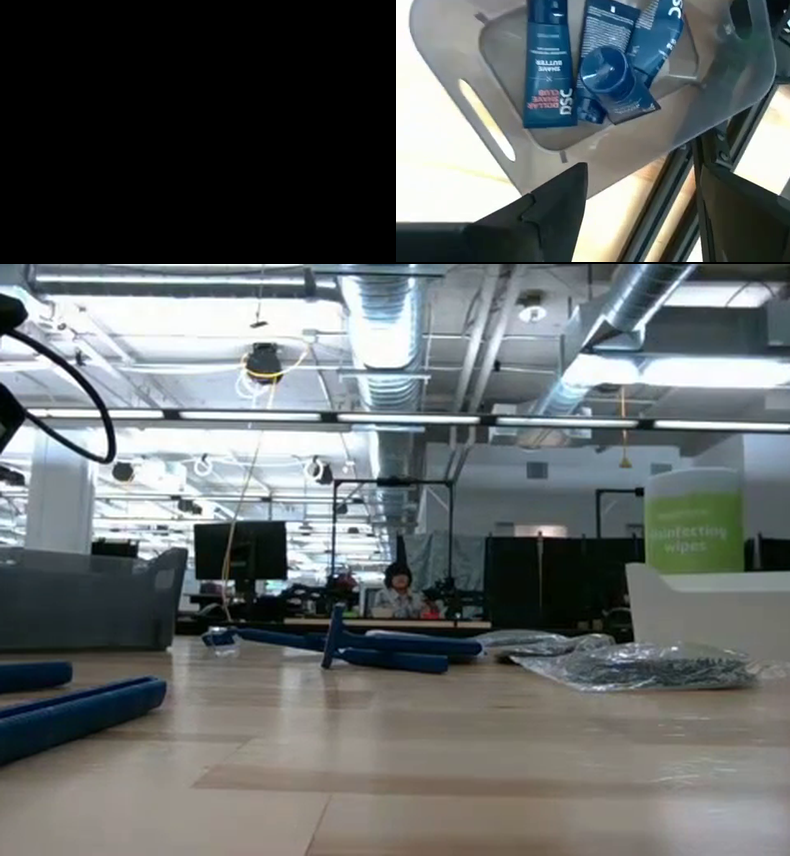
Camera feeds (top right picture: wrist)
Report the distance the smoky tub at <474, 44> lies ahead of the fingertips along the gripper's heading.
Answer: Projected onto the approach axis, the distance from the fingertips to the smoky tub at <474, 44> comes to 104 mm.
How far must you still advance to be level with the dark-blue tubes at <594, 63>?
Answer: The forward distance from the fingertips along the gripper's pointing direction to the dark-blue tubes at <594, 63> is 84 mm.
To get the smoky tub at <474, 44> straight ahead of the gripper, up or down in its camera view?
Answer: In the camera picture, the jaws need to travel toward the smoky tub at <474, 44> by going up.
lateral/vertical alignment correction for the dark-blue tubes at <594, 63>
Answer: For a straight-on approach to the dark-blue tubes at <594, 63>, shift the end effector 30 mm to the left and 38 mm up.
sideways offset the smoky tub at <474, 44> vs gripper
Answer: The left/right displacement of the smoky tub at <474, 44> relative to the tool tip is 122 mm to the left.
